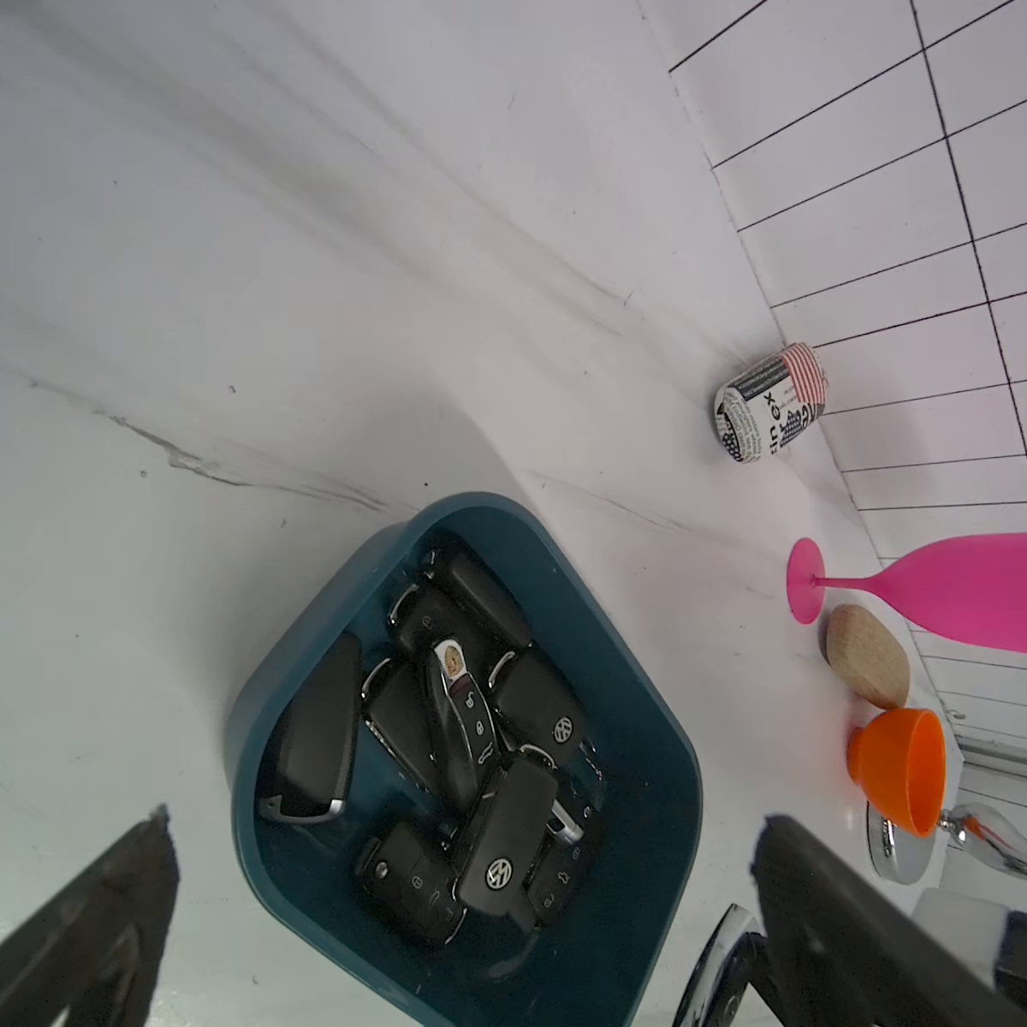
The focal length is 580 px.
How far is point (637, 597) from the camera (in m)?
0.398
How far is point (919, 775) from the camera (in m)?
0.597
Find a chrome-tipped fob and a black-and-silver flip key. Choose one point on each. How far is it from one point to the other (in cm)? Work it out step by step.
Chrome-tipped fob: at (456, 703), depth ≈ 25.7 cm
Black-and-silver flip key: at (456, 568), depth ≈ 26.8 cm
Gap in the image plane ≈ 5.5 cm
Depth gap = 26.8 - 25.7 = 1.1 cm
Total distance = sqrt(gap in the image plane^2 + depth gap^2) = sqrt(5.5^2 + 1.1^2) = 5.6 cm
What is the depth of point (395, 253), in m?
0.284
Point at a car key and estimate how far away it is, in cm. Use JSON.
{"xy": [405, 871], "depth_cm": 26.0}
